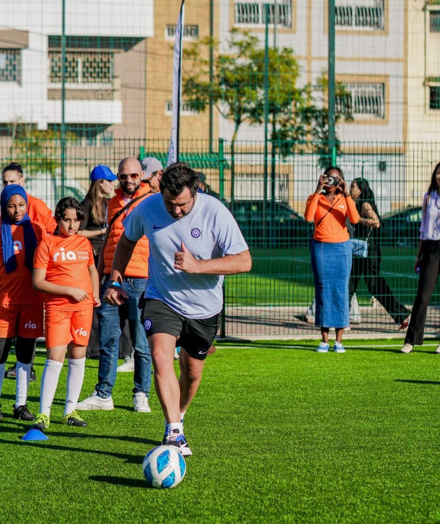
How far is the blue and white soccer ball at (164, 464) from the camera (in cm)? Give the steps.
Endpoints: (142, 466), (186, 466)
Physical span ~ 25.3 cm
Span in pixels = 186 - 142 = 44 px
Focal length ~ 1390 px
Distance from the camera = focal length * physical span / span in pixels = 1390 * 25.3 / 44 = 799.2 cm
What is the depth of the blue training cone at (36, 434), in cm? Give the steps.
Endpoints: (21, 438), (48, 438)
Physical span ~ 20.2 cm
Span in pixels = 48 - 21 = 27 px
Distance from the camera = focal length * physical span / span in pixels = 1390 * 20.2 / 27 = 1039.9 cm
